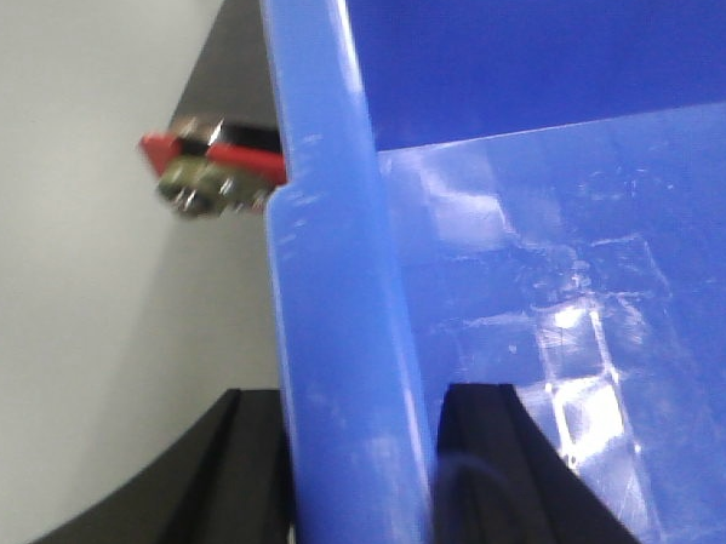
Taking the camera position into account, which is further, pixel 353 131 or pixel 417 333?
pixel 417 333

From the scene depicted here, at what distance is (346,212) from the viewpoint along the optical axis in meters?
0.11

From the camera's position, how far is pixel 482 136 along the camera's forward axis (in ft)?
0.99

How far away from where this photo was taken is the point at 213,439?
0.310 ft

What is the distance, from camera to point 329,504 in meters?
0.09

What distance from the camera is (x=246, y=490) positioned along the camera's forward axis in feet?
0.28

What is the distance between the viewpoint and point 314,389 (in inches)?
3.85

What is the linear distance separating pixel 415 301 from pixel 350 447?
18.6 centimetres

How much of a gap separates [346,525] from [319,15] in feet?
0.31

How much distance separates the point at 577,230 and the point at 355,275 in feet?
0.69

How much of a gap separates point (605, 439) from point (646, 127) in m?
0.16

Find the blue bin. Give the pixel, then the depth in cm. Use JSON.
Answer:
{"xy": [565, 349], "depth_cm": 27.0}

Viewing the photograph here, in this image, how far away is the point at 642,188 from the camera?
296mm

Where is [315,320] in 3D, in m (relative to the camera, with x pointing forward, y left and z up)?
(0.105, 0.008, -0.008)

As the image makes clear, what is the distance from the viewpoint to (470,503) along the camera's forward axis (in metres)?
0.08

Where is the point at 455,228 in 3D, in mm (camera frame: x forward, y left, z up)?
(290, -45, 21)

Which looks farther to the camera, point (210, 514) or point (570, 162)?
point (570, 162)
